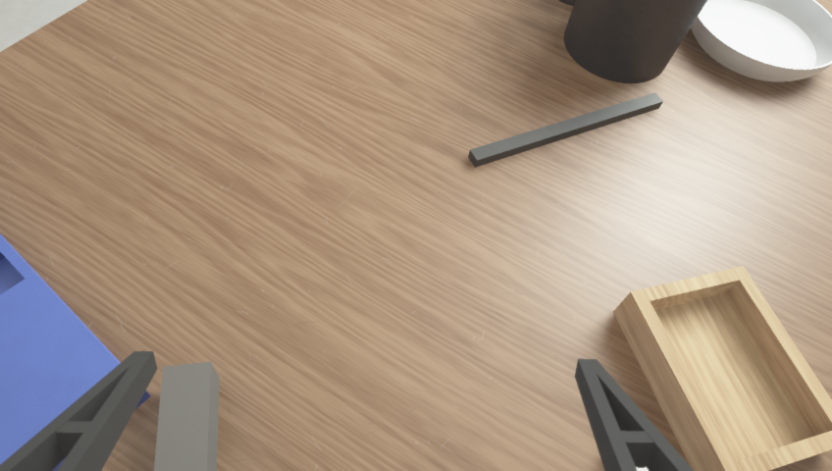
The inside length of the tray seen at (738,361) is 3.0 inches.
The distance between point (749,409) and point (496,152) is 7.3 inches.
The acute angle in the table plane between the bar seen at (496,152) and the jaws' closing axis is 27°.
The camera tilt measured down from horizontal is 56°.
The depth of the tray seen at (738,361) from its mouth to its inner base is 0.6 inches.
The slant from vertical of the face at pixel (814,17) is 18°.
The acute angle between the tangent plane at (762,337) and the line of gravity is 0°.
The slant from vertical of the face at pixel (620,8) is 1°.
